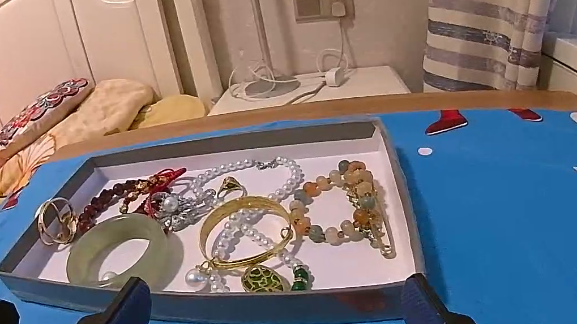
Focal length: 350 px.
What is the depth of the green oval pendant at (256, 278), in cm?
20.1
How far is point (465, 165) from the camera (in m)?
0.26
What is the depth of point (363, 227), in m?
0.21
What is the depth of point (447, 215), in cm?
21.7
